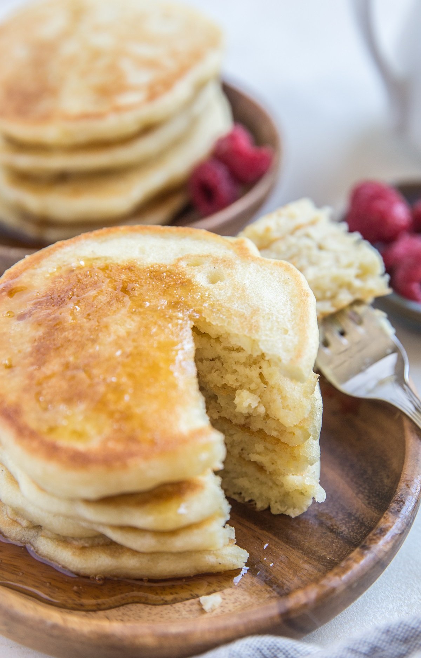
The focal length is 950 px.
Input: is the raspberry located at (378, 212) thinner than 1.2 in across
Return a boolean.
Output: true
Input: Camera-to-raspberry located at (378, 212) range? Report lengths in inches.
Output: 12.7 in
